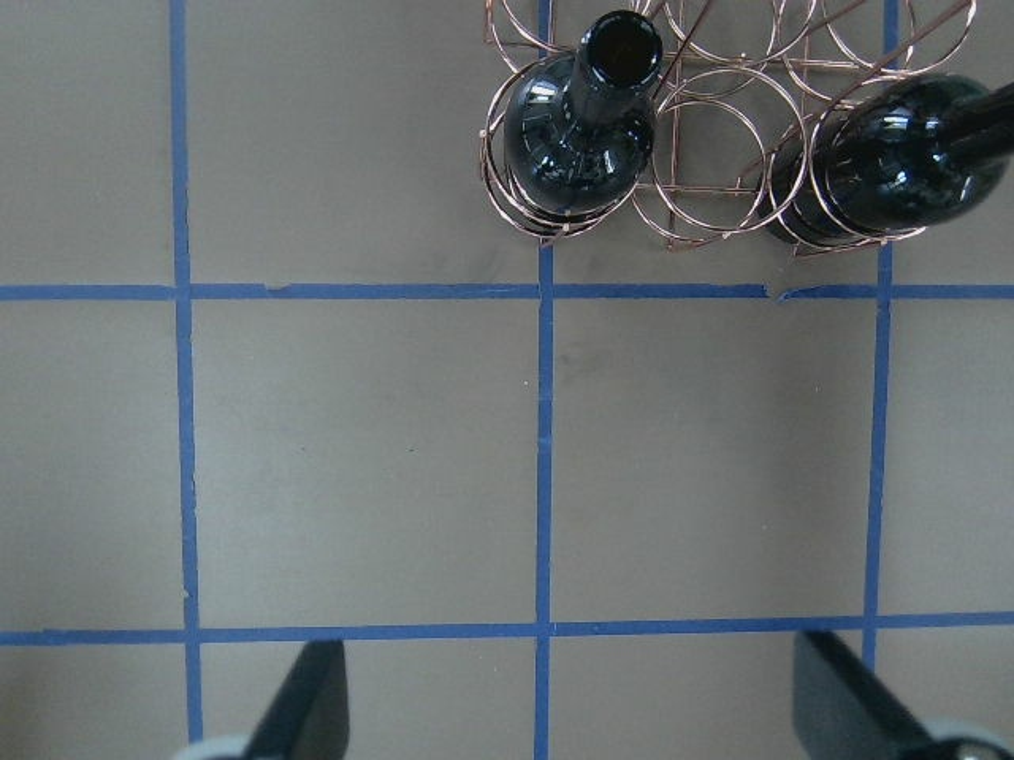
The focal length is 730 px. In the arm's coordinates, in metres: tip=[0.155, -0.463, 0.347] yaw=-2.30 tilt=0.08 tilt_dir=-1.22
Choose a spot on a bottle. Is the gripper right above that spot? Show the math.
Bottle: pixel (579, 122)
Where the gripper would land: (512, 452)
Gap right in the picture ~ 0.024 m
Gap up in the picture ~ 0.161 m
Picture right, in the arm's axes = (cos(yaw), sin(yaw)) = (cos(-2.30), sin(-2.30)) = (-0.666, -0.746)
Picture up, in the arm's axes = (-sin(yaw), cos(yaw)) = (0.746, -0.666)
Move = gap right * picture right + gap up * picture up = 0.024 * (-0.666, -0.746) + 0.161 * (0.746, -0.666) = (0.104, -0.125) m
New position = tip + move = (0.155, -0.463) + (0.104, -0.125) = (0.259, -0.588) m
Length of the move = sqrt(0.104**2 + (-0.125)**2) = 0.163 m
Lined up (within 0.02 m)? 0.163 >= 0.02, so no
